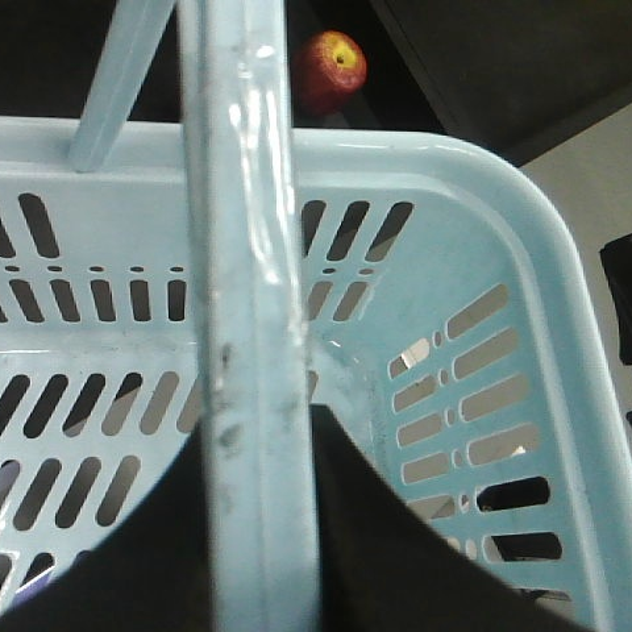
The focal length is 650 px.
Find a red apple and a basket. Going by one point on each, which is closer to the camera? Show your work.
Red apple: at (328, 66), depth ~ 65.6 cm
Basket: at (30, 389), depth ~ 31.0 cm
Compare the depths: 31.0 < 65.6
Closer to the camera: basket
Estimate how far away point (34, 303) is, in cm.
29.3
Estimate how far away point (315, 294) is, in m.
0.304
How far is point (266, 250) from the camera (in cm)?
8.8
